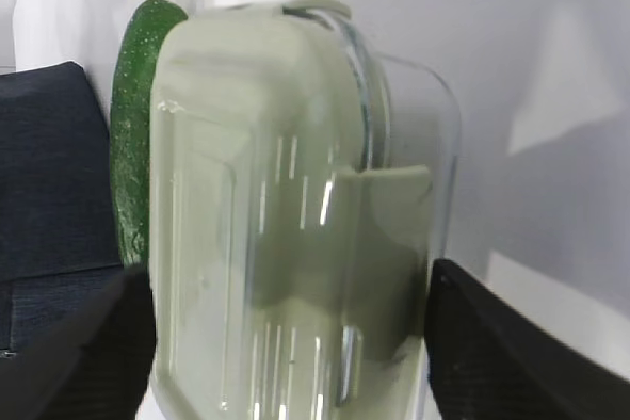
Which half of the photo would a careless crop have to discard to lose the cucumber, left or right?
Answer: Left
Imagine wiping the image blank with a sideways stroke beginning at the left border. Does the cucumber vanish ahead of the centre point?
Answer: Yes
